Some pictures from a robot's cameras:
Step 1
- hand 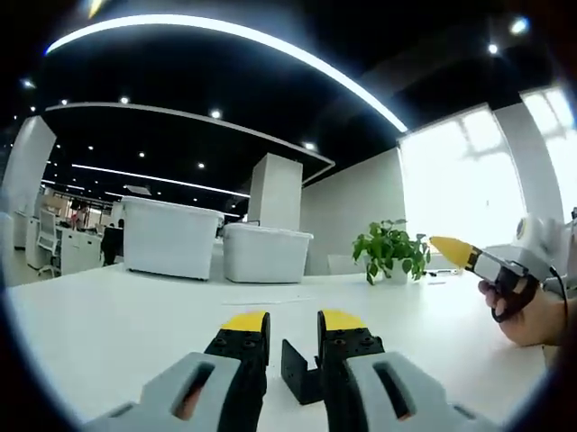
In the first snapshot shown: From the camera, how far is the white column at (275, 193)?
3.24 metres.
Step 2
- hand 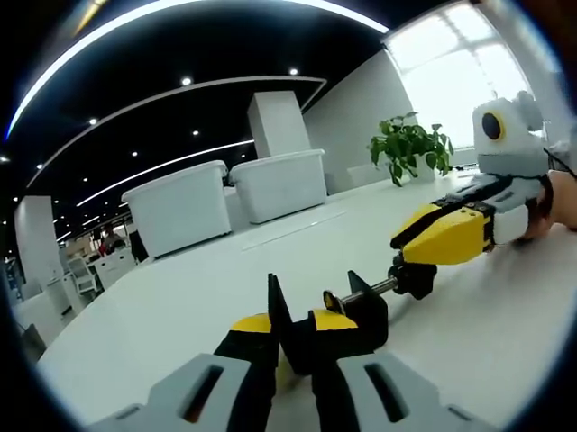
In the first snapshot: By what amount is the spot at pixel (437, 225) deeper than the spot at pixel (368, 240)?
1.07 metres.
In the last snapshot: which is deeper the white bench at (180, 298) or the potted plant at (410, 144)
The potted plant.
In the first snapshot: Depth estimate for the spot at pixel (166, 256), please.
0.58 metres.
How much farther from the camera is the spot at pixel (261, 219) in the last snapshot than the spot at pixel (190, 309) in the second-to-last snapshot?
0.42 metres.
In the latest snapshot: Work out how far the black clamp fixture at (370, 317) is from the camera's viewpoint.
0.09 metres.
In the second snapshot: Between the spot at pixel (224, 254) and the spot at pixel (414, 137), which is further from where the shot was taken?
The spot at pixel (414, 137).
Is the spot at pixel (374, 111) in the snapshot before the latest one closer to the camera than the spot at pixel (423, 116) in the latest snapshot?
No.
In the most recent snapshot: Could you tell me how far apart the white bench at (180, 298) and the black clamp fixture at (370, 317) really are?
0.26 metres.
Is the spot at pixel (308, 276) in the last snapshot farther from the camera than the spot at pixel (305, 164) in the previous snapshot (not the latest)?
No.
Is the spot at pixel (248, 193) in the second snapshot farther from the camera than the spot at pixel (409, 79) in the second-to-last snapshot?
No.
